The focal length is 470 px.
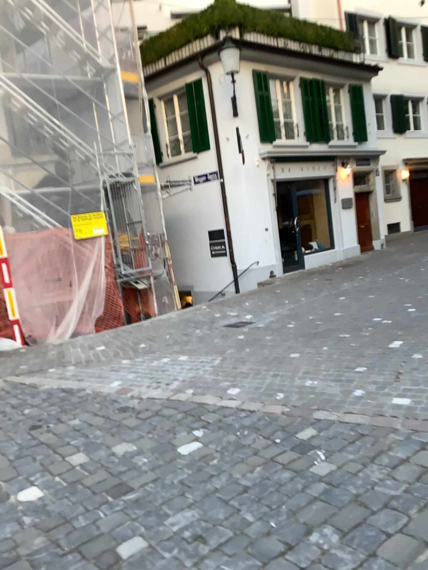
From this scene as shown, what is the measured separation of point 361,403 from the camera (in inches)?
137

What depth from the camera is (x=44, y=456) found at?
3314 mm

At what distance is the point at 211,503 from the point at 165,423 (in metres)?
1.25

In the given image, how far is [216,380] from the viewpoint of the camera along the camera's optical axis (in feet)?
14.9

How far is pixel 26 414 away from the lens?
13.9ft

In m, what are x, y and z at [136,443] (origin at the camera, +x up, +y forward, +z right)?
(-1.17, 3.35, -0.55)

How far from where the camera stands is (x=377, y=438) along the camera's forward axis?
2.92 metres

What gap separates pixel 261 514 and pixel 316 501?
0.29 meters

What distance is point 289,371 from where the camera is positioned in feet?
14.7

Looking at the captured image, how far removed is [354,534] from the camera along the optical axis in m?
2.06

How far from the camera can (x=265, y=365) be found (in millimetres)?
4809

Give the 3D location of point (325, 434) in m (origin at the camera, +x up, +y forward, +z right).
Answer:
(-1.02, 3.09, 0.74)

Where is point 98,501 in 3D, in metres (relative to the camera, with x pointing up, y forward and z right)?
(-1.24, 2.63, -0.64)

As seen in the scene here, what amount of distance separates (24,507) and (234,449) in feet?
4.18

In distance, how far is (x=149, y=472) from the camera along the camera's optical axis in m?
2.90
